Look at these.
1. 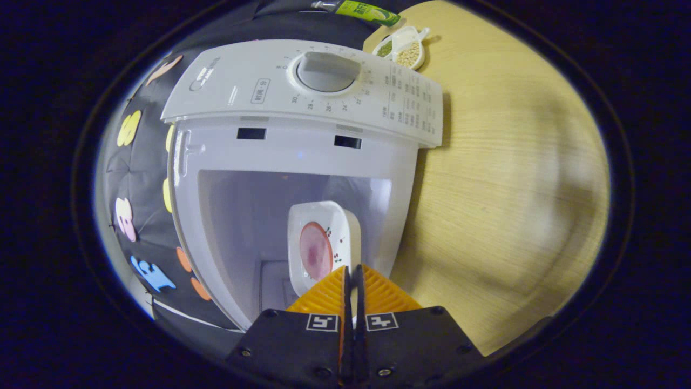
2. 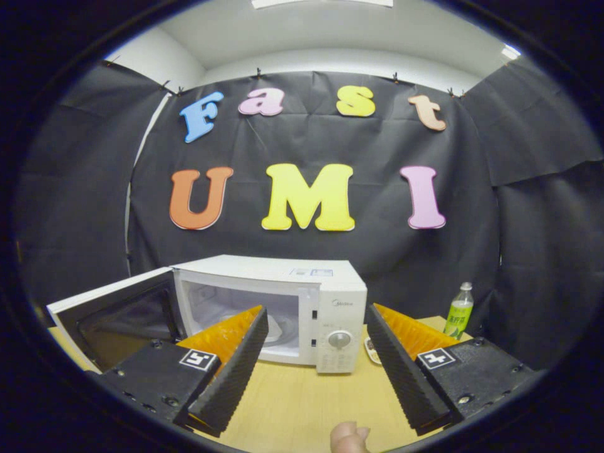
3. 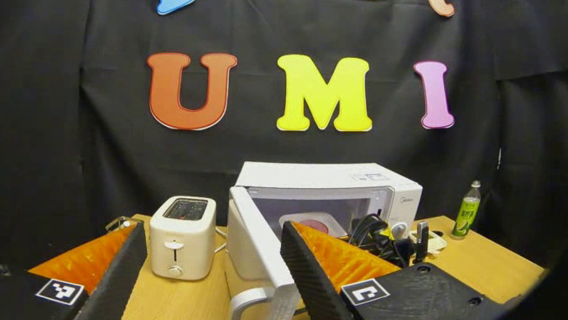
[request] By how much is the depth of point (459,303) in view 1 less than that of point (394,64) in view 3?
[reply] 30.1 inches
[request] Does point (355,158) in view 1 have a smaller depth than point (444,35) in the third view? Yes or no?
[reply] Yes
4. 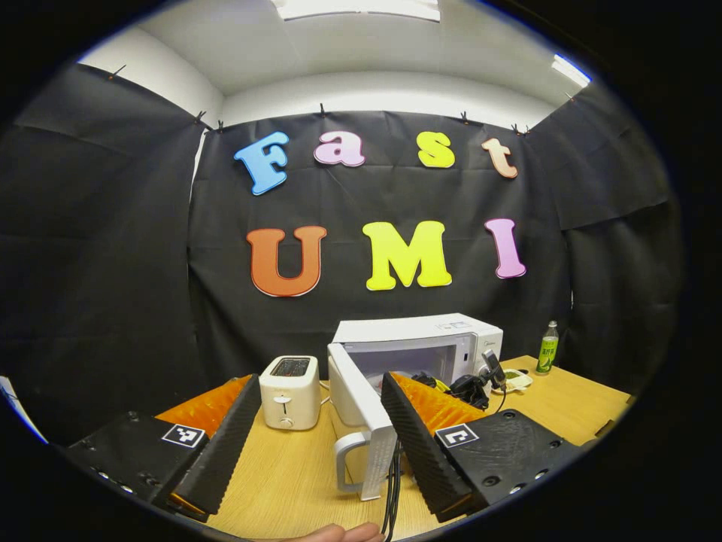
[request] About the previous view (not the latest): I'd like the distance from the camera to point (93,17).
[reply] 24.3 inches
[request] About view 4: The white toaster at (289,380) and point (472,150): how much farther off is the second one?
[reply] 21.0 inches
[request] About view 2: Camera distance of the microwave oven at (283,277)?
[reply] 14.9 inches
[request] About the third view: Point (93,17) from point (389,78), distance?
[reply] 43.1 inches
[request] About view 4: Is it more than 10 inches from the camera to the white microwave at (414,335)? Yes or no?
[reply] Yes
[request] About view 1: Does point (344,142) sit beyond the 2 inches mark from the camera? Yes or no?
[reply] Yes
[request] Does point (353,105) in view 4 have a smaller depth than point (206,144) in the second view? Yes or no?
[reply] No
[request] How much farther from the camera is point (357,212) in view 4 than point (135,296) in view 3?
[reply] 20.3 inches
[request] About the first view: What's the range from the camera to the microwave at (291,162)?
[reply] 4.9 inches
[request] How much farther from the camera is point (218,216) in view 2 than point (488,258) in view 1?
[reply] 25.3 inches
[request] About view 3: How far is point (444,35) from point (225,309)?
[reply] 47.9 inches
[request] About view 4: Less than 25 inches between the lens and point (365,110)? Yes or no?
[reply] No
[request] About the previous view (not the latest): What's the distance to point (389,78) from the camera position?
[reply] 34.9 inches
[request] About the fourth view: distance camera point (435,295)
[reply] 34.3 inches
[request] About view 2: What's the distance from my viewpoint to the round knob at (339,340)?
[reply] 11.6 inches
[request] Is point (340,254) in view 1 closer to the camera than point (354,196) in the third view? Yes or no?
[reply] Yes
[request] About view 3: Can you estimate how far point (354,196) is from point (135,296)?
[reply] 18.0 inches
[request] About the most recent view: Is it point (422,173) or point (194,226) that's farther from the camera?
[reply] Point (422,173)
